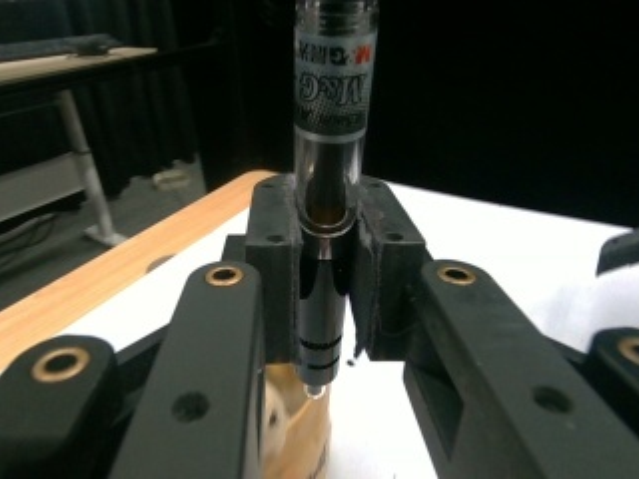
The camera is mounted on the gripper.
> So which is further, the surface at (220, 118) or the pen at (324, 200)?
the surface at (220, 118)
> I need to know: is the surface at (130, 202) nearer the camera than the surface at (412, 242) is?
no
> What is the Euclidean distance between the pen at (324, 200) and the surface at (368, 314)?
roughly 1.0 in
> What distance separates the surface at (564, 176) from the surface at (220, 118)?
roughly 38.3 in
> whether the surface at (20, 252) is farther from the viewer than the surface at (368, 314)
yes
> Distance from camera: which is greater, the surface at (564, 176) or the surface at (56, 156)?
the surface at (56, 156)
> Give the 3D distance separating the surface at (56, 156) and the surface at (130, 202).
roughly 19.6 in
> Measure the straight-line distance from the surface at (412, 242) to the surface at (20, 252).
roughly 78.5 in
